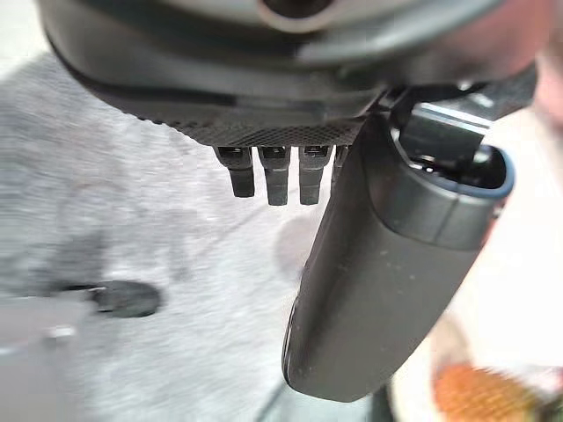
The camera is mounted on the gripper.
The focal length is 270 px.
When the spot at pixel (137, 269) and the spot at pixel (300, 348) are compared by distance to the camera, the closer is the spot at pixel (300, 348).
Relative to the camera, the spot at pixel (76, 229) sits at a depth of 49 cm.
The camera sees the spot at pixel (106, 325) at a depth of 49 cm.
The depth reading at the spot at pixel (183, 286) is 57 cm.
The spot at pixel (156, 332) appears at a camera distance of 53 cm.
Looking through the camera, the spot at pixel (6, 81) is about 47 cm away.
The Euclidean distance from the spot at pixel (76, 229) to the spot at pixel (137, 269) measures 13 cm.
